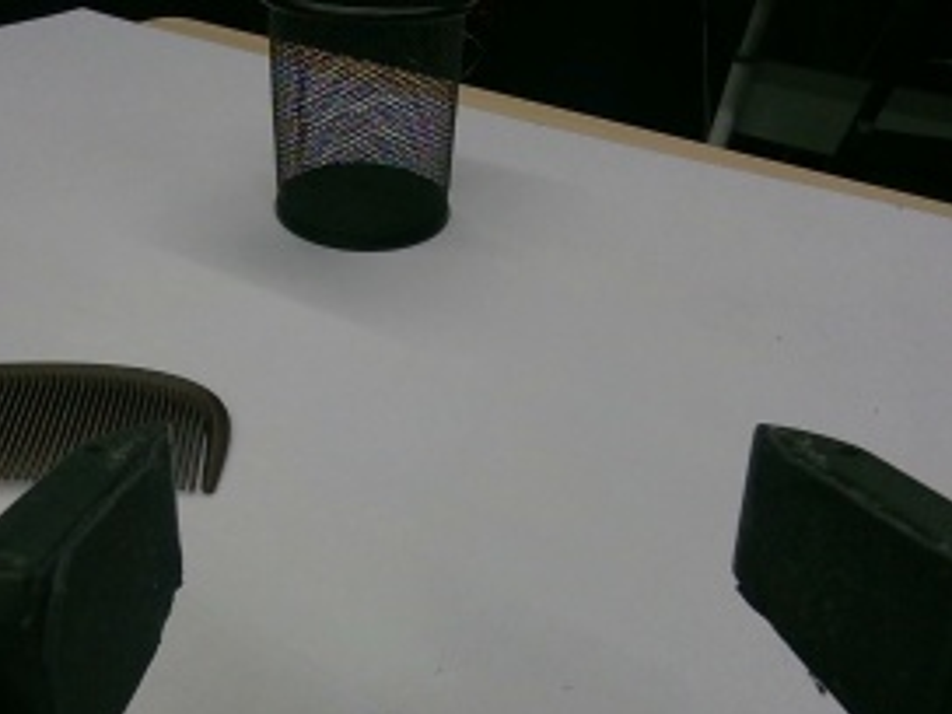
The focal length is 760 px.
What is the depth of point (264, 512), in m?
0.222
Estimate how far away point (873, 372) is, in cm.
28.9
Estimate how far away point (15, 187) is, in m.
0.369
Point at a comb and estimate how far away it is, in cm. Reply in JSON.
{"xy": [36, 421], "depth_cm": 23.6}
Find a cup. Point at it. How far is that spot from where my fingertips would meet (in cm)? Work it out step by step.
Where the fingertips would meet: at (451, 463), depth: about 11.2 cm
Cup: at (362, 134), depth: about 30.4 cm
Ahead = object depth - fingertip depth = 30.4 - 11.2 = 19.2 cm
Right of the fingertips: about -2.0 cm
Down from the fingertips: about -12.0 cm
Total distance = sqrt(ahead^2 + right^2 + down^2) = sqrt(19.2^2 + (-2.0)^2 + (-12.0)^2) = 22.7 cm
